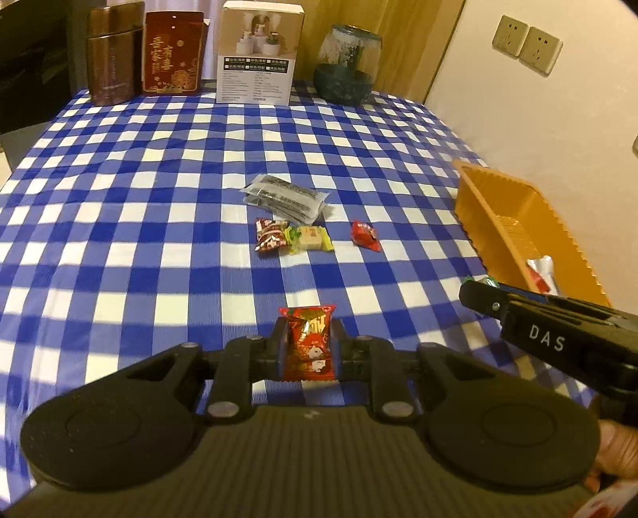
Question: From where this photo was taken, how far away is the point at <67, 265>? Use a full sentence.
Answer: The depth of the point at <67, 265> is 0.213 m.

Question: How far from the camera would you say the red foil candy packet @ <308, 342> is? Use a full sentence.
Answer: The red foil candy packet @ <308, 342> lies at roughly 0.137 m from the camera.

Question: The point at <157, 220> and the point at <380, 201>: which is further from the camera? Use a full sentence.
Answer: Of the point at <157, 220> and the point at <380, 201>, the one farther from the camera is the point at <380, 201>.

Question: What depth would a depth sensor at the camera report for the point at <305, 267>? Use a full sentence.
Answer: The estimated depth of the point at <305, 267> from the camera is 0.278 m.

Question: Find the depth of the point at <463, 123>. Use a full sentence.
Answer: Measured from the camera, the point at <463, 123> is 0.599 m away.

